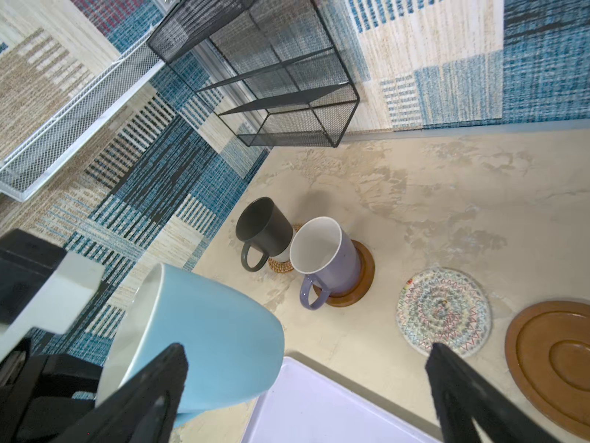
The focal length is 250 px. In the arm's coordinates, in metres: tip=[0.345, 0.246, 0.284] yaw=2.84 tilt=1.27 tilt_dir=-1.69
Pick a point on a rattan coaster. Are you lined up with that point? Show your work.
Rattan coaster: pixel (281, 266)
Going straight down, the gripper lands at: (433, 425)
Error right in the picture ≈ -0.207 m
Error up in the picture ≈ 0.248 m
Picture right, in the arm's axes = (cos(yaw), sin(yaw)) = (cos(2.84), sin(2.84)) = (-0.955, 0.297)
Picture up, in the arm's axes = (-sin(yaw), cos(yaw)) = (-0.297, -0.955)
Move = error right × picture right + error up × picture up = -0.207 × (-0.955, 0.297) + 0.248 × (-0.297, -0.955) = (0.124, -0.298) m
New position = tip + move = (0.345, 0.246) + (0.124, -0.298) = (0.469, -0.052) m
Distance to move = √(0.124² + (-0.298)²) = 0.323 m
Lined up (within 0.02 m)? 0.323 ≥ 0.02, so no
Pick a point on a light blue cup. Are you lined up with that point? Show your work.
Light blue cup: pixel (202, 337)
Going straight down, the gripper lands at: (433, 425)
Error right in the picture ≈ -0.081 m
Error up in the picture ≈ 0.027 m
Picture right, in the arm's axes = (cos(yaw), sin(yaw)) = (cos(2.84), sin(2.84)) = (-0.955, 0.297)
Picture up, in the arm's axes = (-sin(yaw), cos(yaw)) = (-0.297, -0.955)
Move = error right × picture right + error up × picture up = -0.081 × (-0.955, 0.297) + 0.027 × (-0.297, -0.955) = (0.069, -0.050) m
New position = tip + move = (0.345, 0.246) + (0.069, -0.050) = (0.414, 0.196) m
Distance to move = √(0.069² + (-0.050)²) = 0.085 m
Lined up (within 0.02 m)? 0.085 ≥ 0.02, so no
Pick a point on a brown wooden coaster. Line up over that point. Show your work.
Brown wooden coaster: pixel (362, 284)
Going straight down, the gripper lands at: (433, 425)
Error right in the picture ≈ -0.046 m
Error up in the picture ≈ 0.163 m
Picture right, in the arm's axes = (cos(yaw), sin(yaw)) = (cos(2.84), sin(2.84)) = (-0.955, 0.297)
Picture up, in the arm's axes = (-sin(yaw), cos(yaw)) = (-0.297, -0.955)
Move = error right × picture right + error up × picture up = -0.046 × (-0.955, 0.297) + 0.163 × (-0.297, -0.955) = (-0.004, -0.169) m
New position = tip + move = (0.345, 0.246) + (-0.004, -0.169) = (0.341, 0.077) m
Distance to move = √((-0.004)² + (-0.169)²) = 0.169 m
Lined up before the move (within 0.02 m)? 0.169 ≥ 0.02, so no
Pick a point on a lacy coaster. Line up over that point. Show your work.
Lacy coaster: pixel (444, 310)
Going straight down, the gripper lands at: (433, 425)
Error right in the picture ≈ 0.049 m
Error up in the picture ≈ 0.103 m
Picture right, in the arm's axes = (cos(yaw), sin(yaw)) = (cos(2.84), sin(2.84)) = (-0.955, 0.297)
Picture up, in the arm's axes = (-sin(yaw), cos(yaw)) = (-0.297, -0.955)
Move = error right × picture right + error up × picture up = 0.049 × (-0.955, 0.297) + 0.103 × (-0.297, -0.955) = (-0.077, -0.084) m
New position = tip + move = (0.345, 0.246) + (-0.077, -0.084) = (0.268, 0.162) m
Distance to move = √((-0.077)² + (-0.084)²) = 0.114 m
Lined up before the move (within 0.02 m)? 0.114 ≥ 0.02, so no
